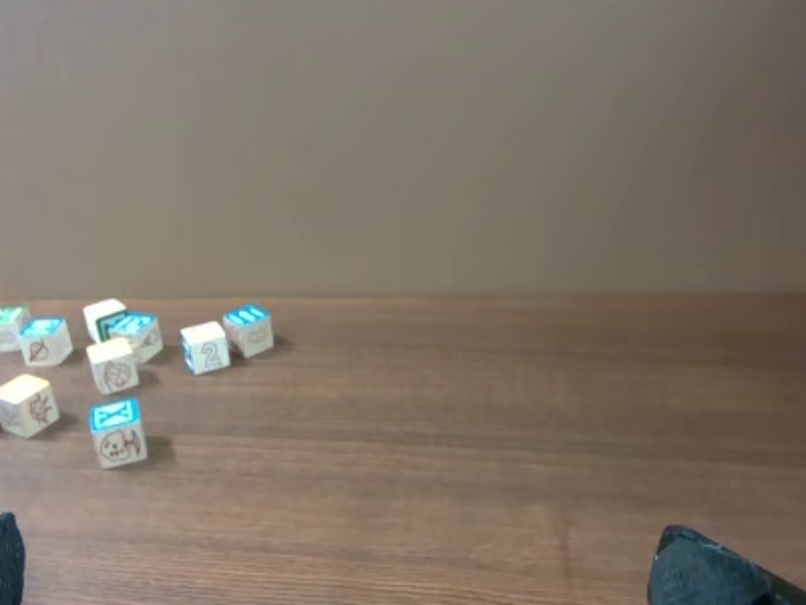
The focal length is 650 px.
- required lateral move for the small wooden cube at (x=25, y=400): left
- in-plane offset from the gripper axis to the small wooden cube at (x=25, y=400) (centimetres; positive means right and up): [-22, -17]
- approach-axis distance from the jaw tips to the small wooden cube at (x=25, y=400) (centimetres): 31
